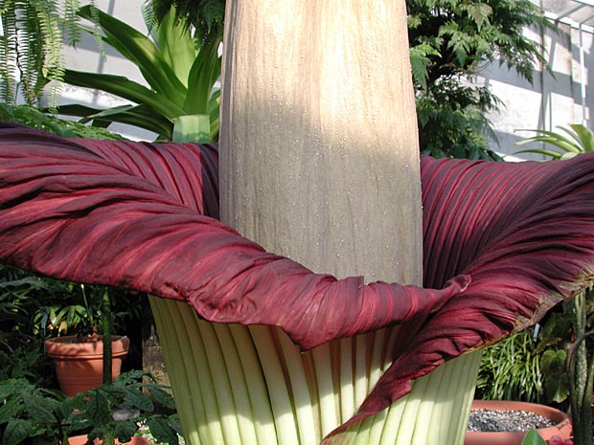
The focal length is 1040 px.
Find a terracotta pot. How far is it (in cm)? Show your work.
Location: (83, 362)
Opposite edges: (56, 367), (126, 353)
Span in the image = sqrt((126 - 56)**2 + (367 - 353)**2) = 71 px
Physical span ~ 25.7 cm
Distance = focal length * physical span / span in the image = 1040 * 25.7 / 71 = 376.5 cm
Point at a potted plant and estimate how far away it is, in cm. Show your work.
Location: (86, 344)
Opposite edges: (83, 390), (86, 287)
Span in the image = sqrt((86 - 83)**2 + (390 - 287)**2) = 103 px
Physical span ~ 37.2 cm
Distance = focal length * physical span / span in the image = 1040 * 37.2 / 103 = 375.6 cm
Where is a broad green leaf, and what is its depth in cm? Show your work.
Location: (125, 91)
Opposite edges: (65, 72), (184, 111)
Span in the image = sqrt((184 - 65)**2 + (111 - 72)**2) = 125 px
Physical span ~ 49.4 cm
Distance = focal length * physical span / span in the image = 1040 * 49.4 / 125 = 411.0 cm
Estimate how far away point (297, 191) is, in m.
1.82
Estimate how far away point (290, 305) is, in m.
1.70
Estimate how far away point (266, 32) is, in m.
1.83
